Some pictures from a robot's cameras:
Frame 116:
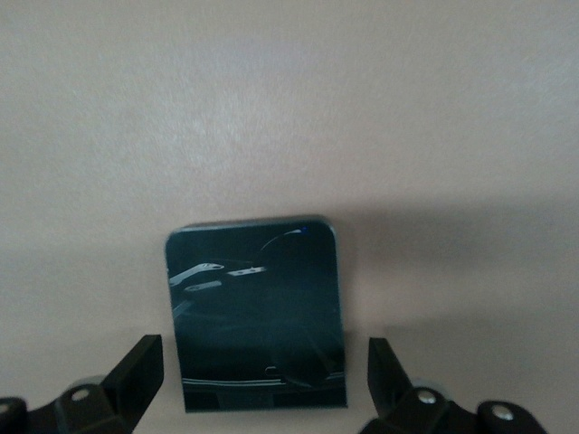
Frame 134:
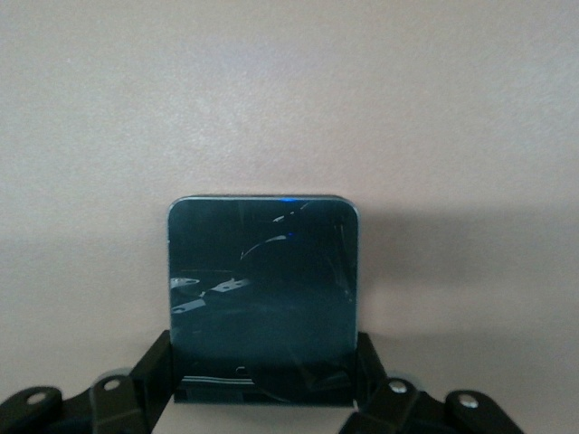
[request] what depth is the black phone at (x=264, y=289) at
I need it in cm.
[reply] about 13.3 cm
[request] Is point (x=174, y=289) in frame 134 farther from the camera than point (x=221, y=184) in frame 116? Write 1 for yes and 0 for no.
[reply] 0
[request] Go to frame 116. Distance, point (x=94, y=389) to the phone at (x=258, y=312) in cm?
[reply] about 6.3 cm
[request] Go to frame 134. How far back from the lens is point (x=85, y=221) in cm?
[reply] about 15.1 cm
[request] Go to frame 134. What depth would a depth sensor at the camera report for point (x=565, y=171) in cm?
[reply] about 13.8 cm
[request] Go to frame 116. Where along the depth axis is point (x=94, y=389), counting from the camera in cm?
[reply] about 10.9 cm
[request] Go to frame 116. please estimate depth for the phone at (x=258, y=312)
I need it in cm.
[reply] about 14.6 cm
